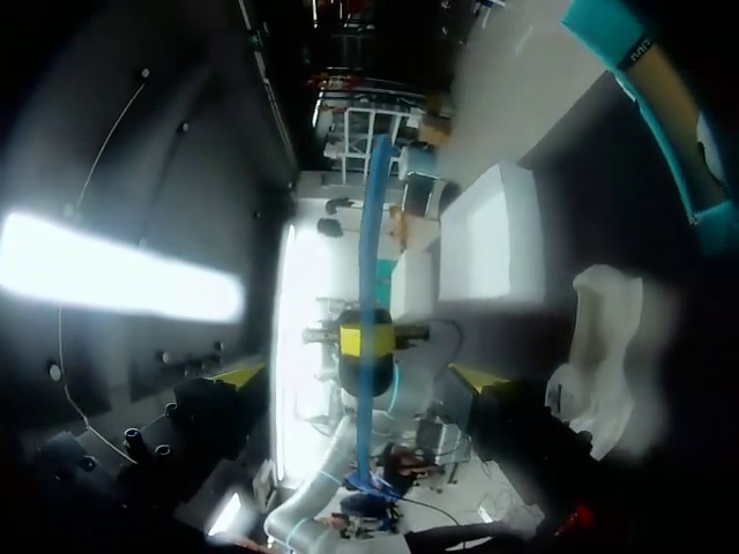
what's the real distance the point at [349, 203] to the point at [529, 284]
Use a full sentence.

Measured in 3D, the distance from the point at [349, 203] to the point at [529, 284] is 4.63m.

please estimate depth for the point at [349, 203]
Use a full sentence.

In this image, the depth of the point at [349, 203] is roughly 4.73m.

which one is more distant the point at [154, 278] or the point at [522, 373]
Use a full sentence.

When the point at [154, 278] and the point at [522, 373] are compared by camera distance, the farther is the point at [154, 278].

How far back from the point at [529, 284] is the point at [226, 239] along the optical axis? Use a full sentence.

Compared with the point at [529, 284], the point at [226, 239] is farther from the lens by 3.12m.

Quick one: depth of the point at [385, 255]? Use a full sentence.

The distance between the lens and the point at [385, 255] is 4.60m.

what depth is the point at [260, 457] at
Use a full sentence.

The point at [260, 457] sits 4.04m from the camera.

